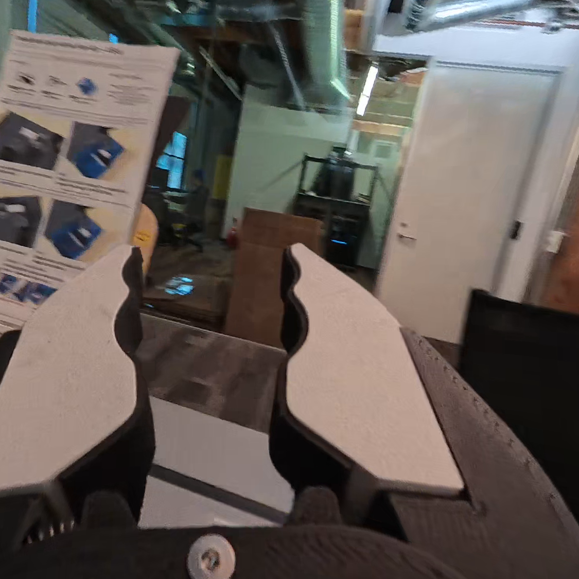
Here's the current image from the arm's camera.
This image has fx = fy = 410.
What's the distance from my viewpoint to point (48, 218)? about 0.54 m
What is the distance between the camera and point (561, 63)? about 3.63 m
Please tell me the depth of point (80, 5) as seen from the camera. about 4.23 m
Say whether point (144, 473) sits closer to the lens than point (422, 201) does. yes
